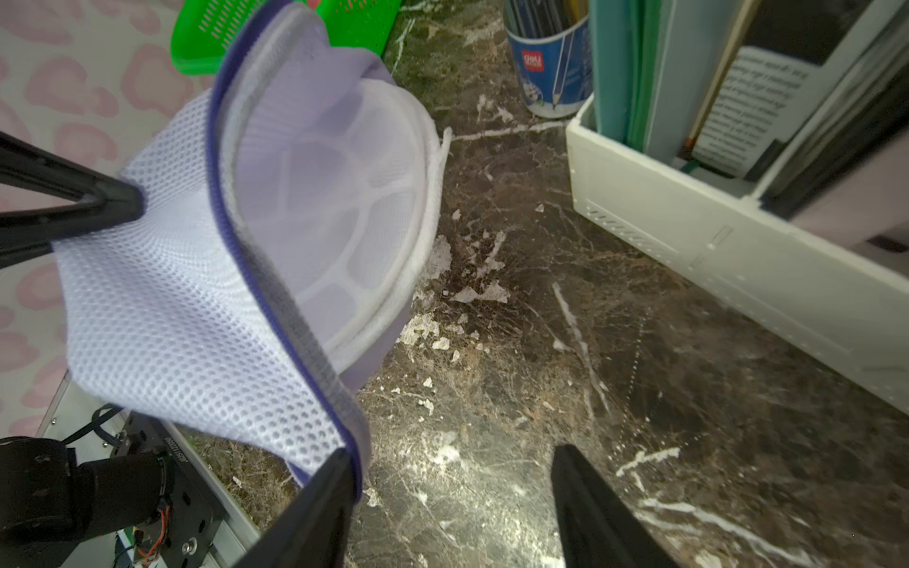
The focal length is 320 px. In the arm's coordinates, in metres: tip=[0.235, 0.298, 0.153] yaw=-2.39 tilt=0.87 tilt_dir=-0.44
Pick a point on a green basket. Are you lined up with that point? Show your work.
Green basket: at (358, 20)
Spot straight below the gripper: (533, 430)
Error right in the image: about -0.129 m
Error up in the image: about 0.341 m
Image right, in the arm's axes = (cos(yaw), sin(yaw)) = (cos(-2.39), sin(-2.39)) = (-0.731, -0.683)
Image up, in the arm's axes = (-sin(yaw), cos(yaw)) = (0.683, -0.731)
Move = error right * image right + error up * image up = -0.129 * (-0.731, -0.683) + 0.341 * (0.683, -0.731) = (0.327, -0.161) m
Target = tip + move = (0.235, 0.298) + (0.327, -0.161) = (0.562, 0.137) m
Length of the move = sqrt(0.327^2 + (-0.161)^2) = 0.364 m
Lined up (within 0.02 m)? 0.364 >= 0.02, so no
